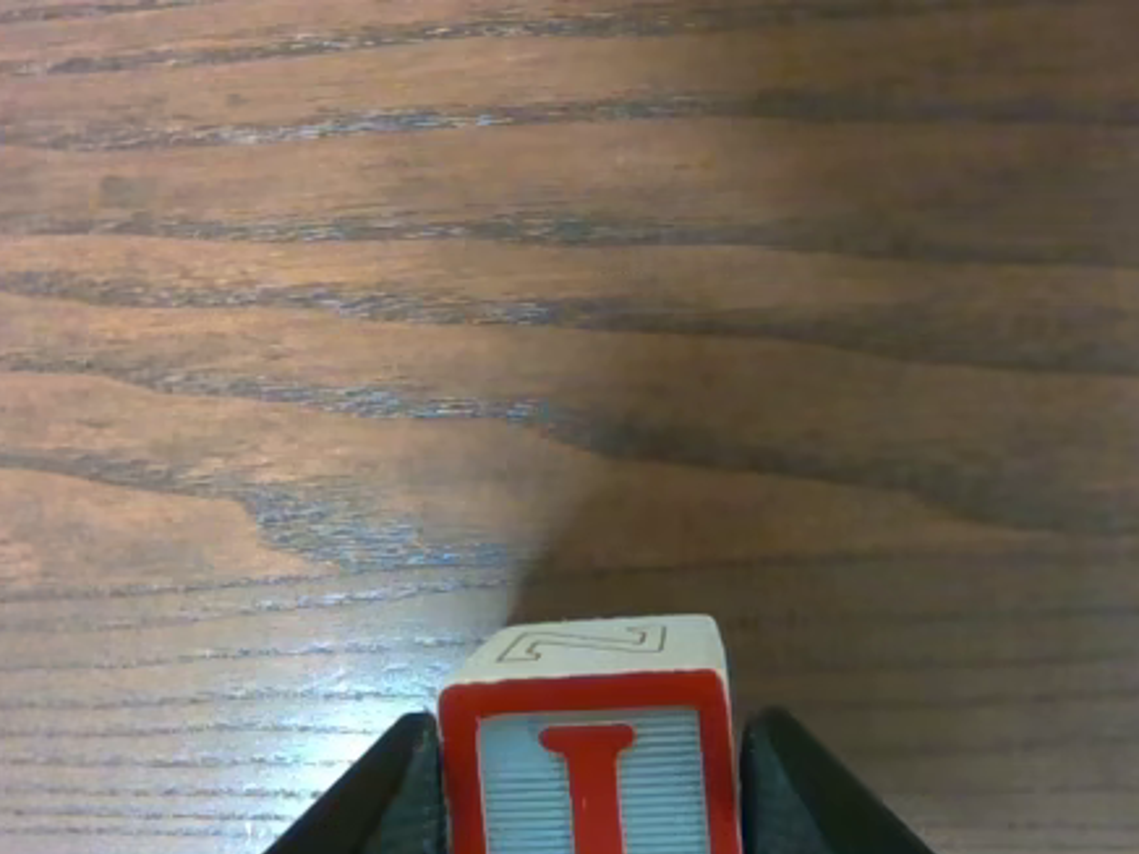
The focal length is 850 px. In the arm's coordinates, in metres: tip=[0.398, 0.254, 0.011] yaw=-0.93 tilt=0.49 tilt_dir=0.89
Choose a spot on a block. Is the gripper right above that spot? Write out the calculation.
Block: pixel (586, 732)
Where the gripper would land: (580, 777)
Gap right in the picture ~ 0.003 m
Gap up in the picture ~ 0.009 m
Picture right, in the arm's axes = (cos(yaw), sin(yaw)) = (cos(-0.93), sin(-0.93)) = (0.598, -0.802)
Picture up, in the arm's axes = (-sin(yaw), cos(yaw)) = (0.802, 0.598)
Move = gap right * picture right + gap up * picture up = 0.003 * (0.598, -0.802) + 0.009 * (0.802, 0.598) = (0.009, 0.003) m
Goal = tip + move = (0.398, 0.254) + (0.009, 0.003) = (0.407, 0.257) m
Length of the move = sqrt(0.009**2 + 0.003**2) = 0.009 m
Lined up (within 0.02 m)? 0.009 < 0.02, so yes
